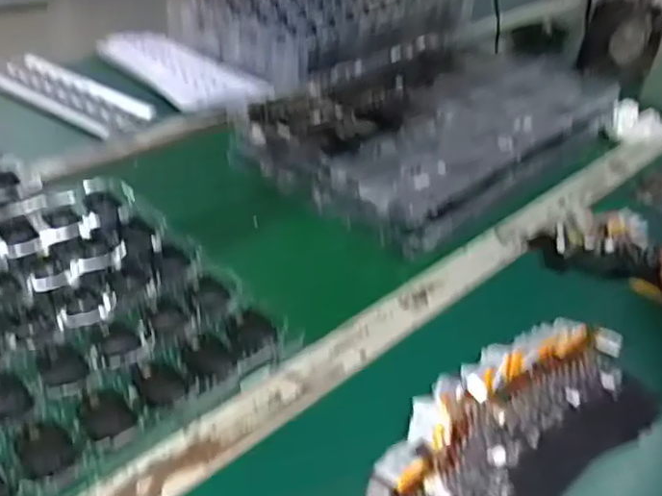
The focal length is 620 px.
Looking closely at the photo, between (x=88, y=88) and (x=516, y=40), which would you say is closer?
(x=88, y=88)

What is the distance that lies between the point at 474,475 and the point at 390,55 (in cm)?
66.5

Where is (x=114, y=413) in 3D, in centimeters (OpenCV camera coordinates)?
(-16.0, 12.3, 44.4)

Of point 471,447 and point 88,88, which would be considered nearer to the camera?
point 471,447

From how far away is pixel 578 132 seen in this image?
88.9 cm

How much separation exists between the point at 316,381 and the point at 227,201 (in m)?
0.35

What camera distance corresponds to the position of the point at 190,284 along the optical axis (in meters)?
0.56

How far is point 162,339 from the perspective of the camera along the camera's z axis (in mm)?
506

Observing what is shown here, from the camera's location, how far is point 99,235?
0.63 metres

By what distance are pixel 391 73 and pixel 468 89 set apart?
0.350ft

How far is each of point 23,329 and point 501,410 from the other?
397mm

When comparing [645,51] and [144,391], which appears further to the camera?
[645,51]

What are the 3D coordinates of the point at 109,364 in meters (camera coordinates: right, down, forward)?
(-0.176, 0.093, 0.477)

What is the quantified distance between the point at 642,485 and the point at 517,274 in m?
0.24

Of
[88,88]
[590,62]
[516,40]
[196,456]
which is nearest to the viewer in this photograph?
[196,456]

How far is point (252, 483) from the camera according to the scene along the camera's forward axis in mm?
530

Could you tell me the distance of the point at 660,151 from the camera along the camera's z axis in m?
0.93

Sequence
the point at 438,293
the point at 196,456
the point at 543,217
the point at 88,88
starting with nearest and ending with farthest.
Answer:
the point at 196,456 < the point at 438,293 < the point at 543,217 < the point at 88,88

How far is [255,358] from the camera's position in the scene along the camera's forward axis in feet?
1.64

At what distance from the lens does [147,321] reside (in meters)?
0.52

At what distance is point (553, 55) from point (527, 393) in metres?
1.01

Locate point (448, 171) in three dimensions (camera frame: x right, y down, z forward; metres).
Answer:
(0.136, -0.088, 0.733)

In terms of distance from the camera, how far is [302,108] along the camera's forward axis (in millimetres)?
752
